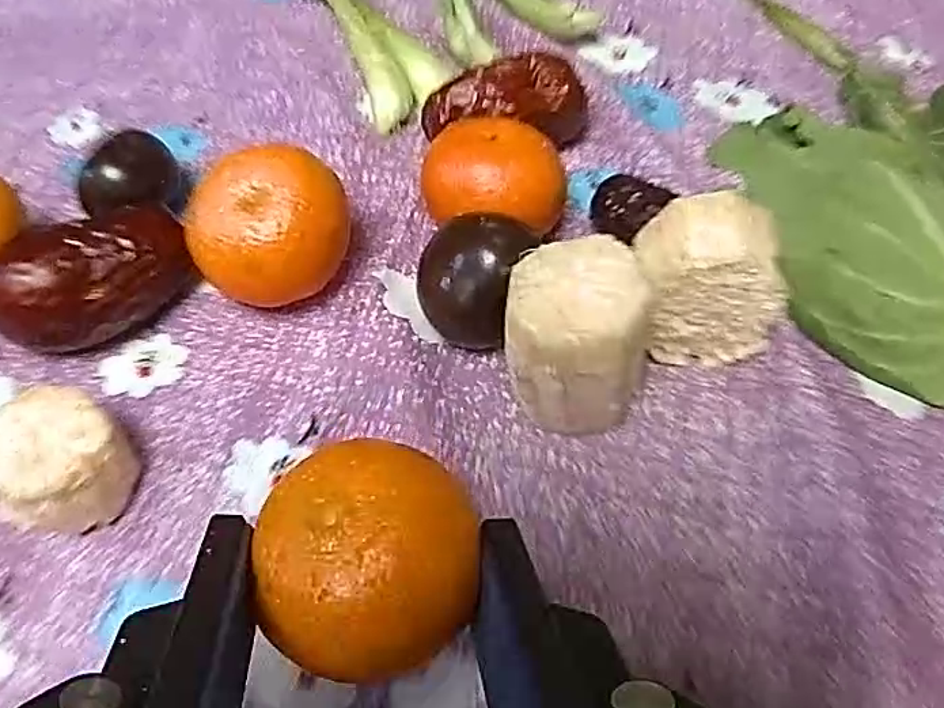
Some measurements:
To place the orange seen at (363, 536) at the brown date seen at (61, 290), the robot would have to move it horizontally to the left in the image.
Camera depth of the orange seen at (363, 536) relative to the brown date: closer.
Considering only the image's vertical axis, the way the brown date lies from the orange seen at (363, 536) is up.
